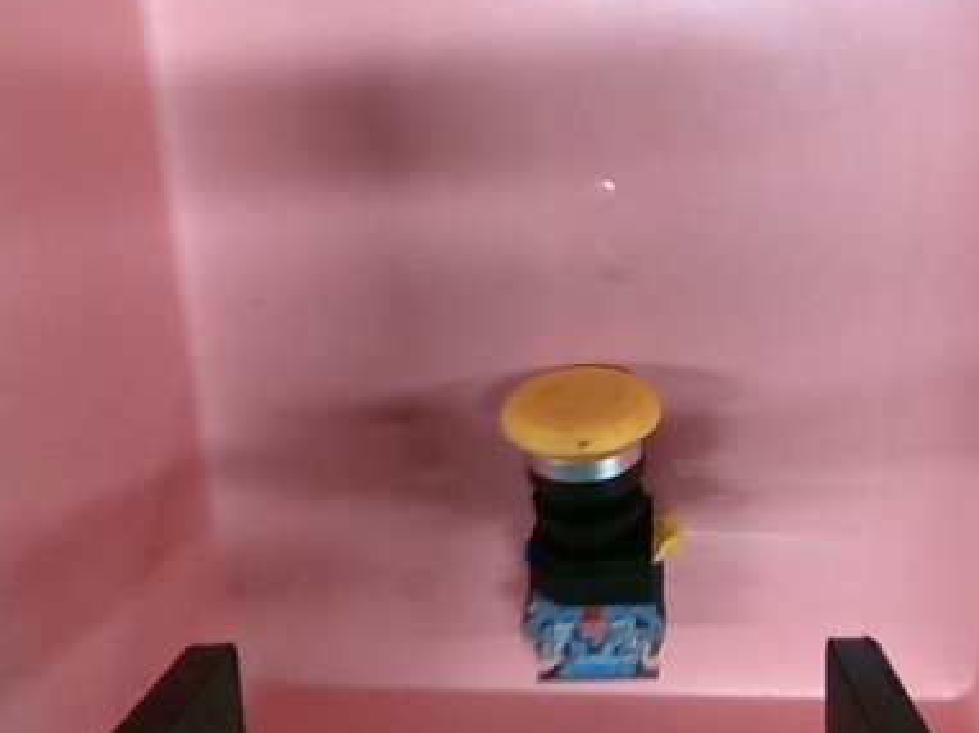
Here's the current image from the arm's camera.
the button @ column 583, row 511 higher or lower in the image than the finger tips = higher
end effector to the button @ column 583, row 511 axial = 0.075 meters
